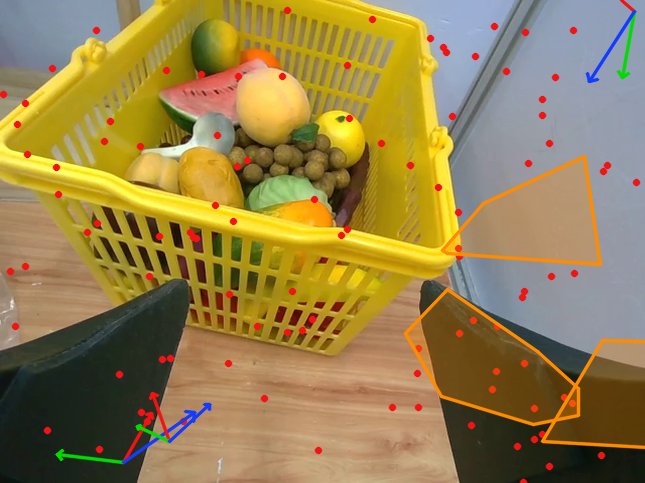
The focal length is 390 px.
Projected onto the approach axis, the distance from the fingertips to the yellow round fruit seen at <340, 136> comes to 36.1 cm.
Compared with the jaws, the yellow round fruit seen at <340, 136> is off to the right.
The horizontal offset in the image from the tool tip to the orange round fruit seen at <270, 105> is 4.4 cm to the left.
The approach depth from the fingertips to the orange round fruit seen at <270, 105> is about 28.2 cm.
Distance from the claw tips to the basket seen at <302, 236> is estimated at 9.9 cm.
